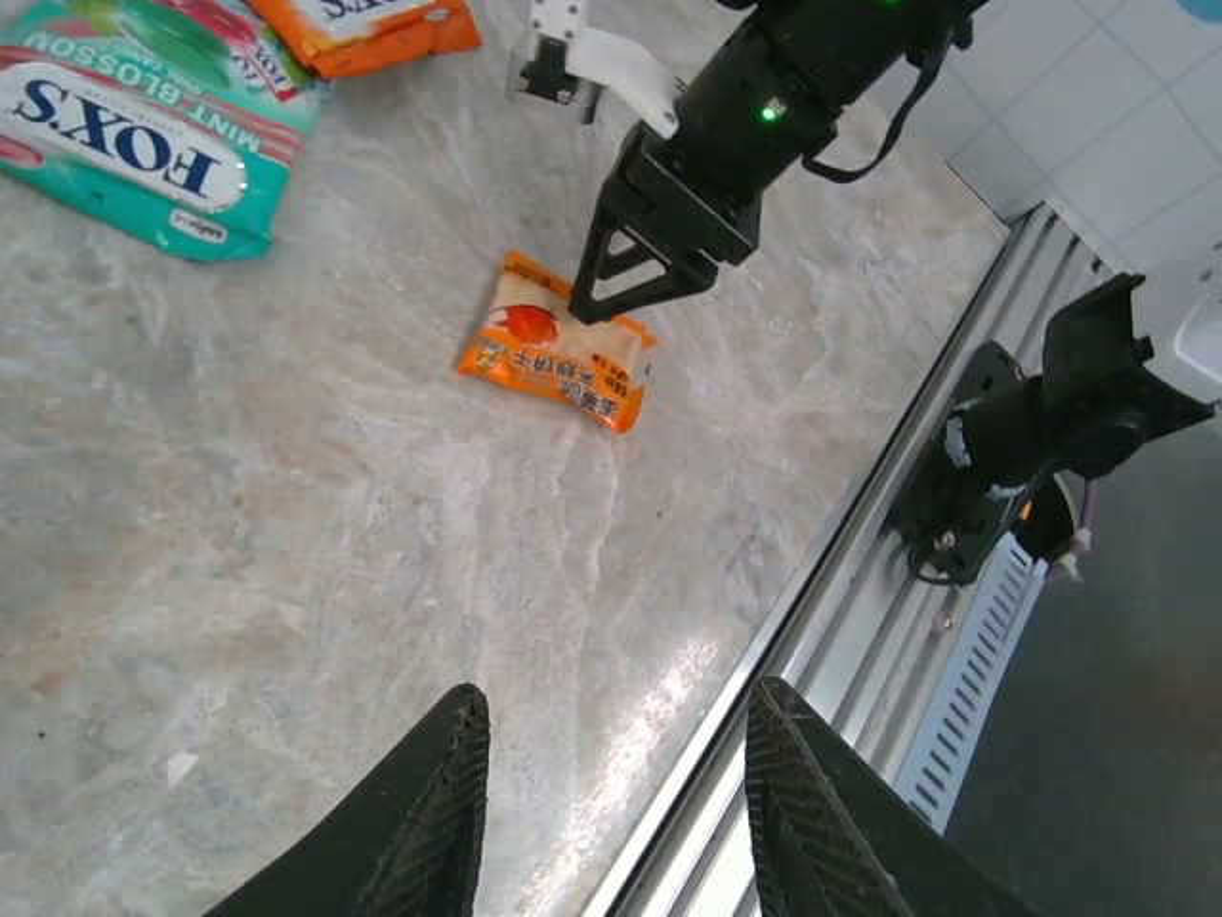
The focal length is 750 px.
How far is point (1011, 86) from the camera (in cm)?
63.2
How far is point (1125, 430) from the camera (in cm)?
39.1
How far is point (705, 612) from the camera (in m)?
0.392
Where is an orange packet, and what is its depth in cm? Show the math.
Pixel: (531, 348)
Opposite edges: (490, 313), (642, 383)
Size in the image = √((642 - 490)² + (383 - 313)²) = 167 px
True size ≈ 9.0 cm
Depth = focal length × true size / size in the image = 750 × 9.0 / 167 = 40.4 cm
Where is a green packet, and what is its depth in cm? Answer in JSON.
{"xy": [159, 115], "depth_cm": 32.9}
